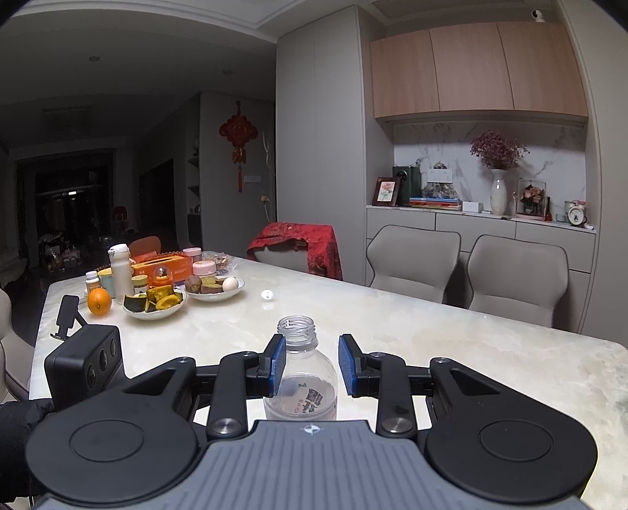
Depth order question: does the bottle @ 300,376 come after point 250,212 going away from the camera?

Nope

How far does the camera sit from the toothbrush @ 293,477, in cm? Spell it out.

Toothbrush not visible

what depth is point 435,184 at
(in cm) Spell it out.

One hundred sixty-five centimetres

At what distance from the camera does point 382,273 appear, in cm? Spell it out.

One hundred thirty-seven centimetres

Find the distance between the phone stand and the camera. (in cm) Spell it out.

Forty-two centimetres

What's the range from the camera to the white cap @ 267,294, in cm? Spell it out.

Eighty-one centimetres

